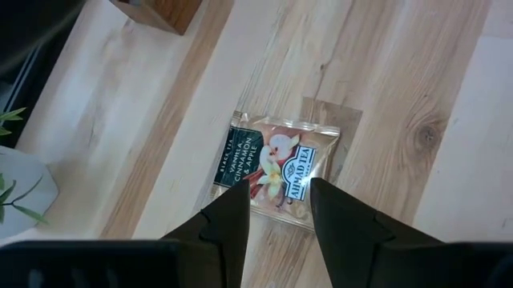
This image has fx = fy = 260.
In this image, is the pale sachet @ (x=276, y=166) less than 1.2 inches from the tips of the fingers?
no
